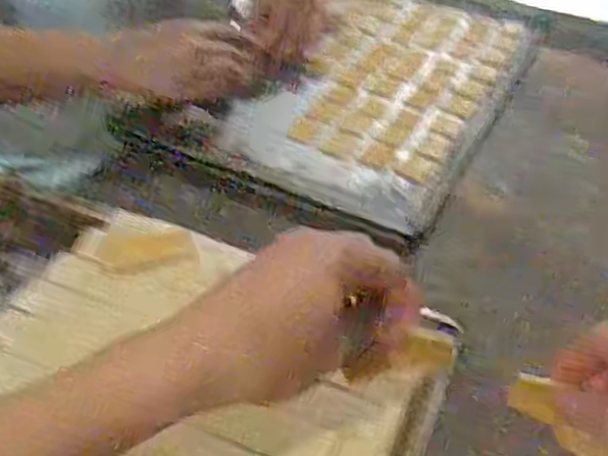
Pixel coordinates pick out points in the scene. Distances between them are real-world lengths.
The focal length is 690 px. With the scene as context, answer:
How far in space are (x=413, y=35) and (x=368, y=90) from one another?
0.456 ft

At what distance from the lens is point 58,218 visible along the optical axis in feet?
1.776

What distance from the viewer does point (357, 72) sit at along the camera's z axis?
2.493 ft

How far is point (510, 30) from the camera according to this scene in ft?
2.766

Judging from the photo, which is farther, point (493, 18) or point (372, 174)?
point (493, 18)

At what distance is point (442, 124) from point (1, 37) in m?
0.448

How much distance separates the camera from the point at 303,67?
73.8 cm

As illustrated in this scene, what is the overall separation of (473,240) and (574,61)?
339 millimetres

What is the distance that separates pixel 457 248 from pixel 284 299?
0.286m

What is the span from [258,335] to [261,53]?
0.468m

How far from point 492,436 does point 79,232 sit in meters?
0.333

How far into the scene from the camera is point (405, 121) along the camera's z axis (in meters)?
0.696

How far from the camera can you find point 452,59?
31.33 inches

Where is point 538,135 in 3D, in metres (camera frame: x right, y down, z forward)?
(0.238, -0.094, 0.689)

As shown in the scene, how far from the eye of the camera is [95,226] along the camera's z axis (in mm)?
540

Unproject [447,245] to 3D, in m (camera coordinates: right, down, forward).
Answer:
(0.121, 0.015, 0.574)

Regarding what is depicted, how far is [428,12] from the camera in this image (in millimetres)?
866

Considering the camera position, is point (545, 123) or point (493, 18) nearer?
point (545, 123)

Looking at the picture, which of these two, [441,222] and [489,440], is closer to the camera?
[489,440]

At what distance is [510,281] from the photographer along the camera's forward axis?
0.543 metres

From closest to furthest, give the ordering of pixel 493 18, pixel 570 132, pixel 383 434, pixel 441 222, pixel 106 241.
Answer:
pixel 383 434
pixel 106 241
pixel 441 222
pixel 570 132
pixel 493 18

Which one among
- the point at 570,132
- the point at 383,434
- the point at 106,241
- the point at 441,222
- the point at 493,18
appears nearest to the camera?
the point at 383,434

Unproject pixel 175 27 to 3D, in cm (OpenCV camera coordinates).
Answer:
(-13.2, -21.0, 73.6)
